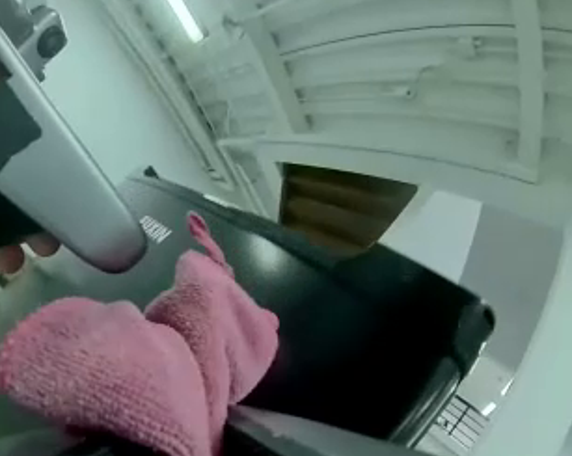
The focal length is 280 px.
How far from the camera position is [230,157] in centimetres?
334.9

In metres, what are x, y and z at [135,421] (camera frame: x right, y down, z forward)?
(-0.038, 0.053, 0.057)

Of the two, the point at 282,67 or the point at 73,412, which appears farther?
the point at 282,67

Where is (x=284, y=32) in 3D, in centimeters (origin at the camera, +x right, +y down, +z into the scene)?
(7.2, -149.0, 204.3)

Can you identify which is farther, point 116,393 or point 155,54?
point 155,54

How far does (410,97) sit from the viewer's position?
72.11 inches

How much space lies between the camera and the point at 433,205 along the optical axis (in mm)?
1908

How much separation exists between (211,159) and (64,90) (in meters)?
1.940

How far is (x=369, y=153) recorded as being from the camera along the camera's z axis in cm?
205.5

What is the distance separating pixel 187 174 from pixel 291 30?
2.320 m

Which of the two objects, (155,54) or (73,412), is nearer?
(73,412)

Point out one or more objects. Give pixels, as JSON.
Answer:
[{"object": "cloth", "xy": [144, 356]}, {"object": "fridge", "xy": [379, 328]}]

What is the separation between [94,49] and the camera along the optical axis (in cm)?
243.5

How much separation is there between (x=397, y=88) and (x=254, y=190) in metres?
2.148

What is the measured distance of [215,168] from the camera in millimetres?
3646

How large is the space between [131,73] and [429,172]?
124.32 inches

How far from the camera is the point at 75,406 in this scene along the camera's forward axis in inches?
1.98

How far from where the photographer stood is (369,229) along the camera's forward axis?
2.506 m
